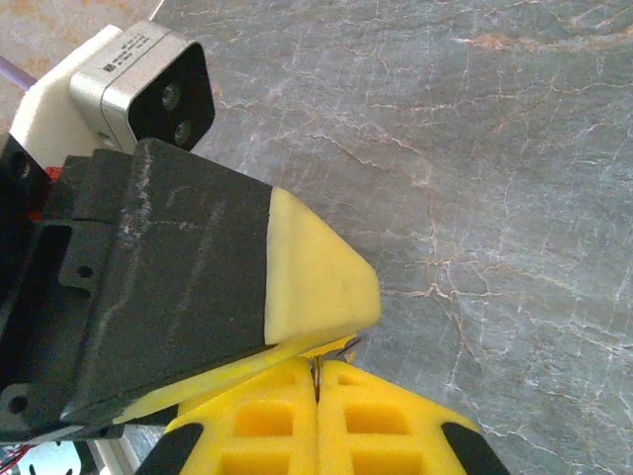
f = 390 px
Is the camera closer to the surface at column 165, row 416 than to the surface at column 42, row 333?
1) Yes
2) No
2
How long would a straight line from the surface at column 42, row 333 to the key at column 316, row 368 be?
1) 2.3 inches
2) 4.4 inches
1
The surface at column 165, row 416 and the surface at column 604, row 88: distance?
1) 4.7 inches
2) 6.9 inches
3) 10.2 inches
4) 15.1 inches
3
How far does the camera sit from the key at column 316, row 368?
1) 1.8 inches
2) 3.3 inches
2
Find the depth of the surface at column 42, row 228.
1) 5.7 inches
2) 3.3 inches
3) 10.0 inches
2
Which is farther from the spot the photo was taken from, the surface at column 604, row 88 or the surface at column 320, row 245?
1) the surface at column 604, row 88
2) the surface at column 320, row 245
1
From where this photo was taken, how far away is the surface at column 314, row 104?
1) 18.2 inches
2) 11.9 inches
3) 27.9 inches
2
Guess how far the surface at column 525, row 171 is from the lens.
1) 4.7 inches
2) 8.5 inches
2
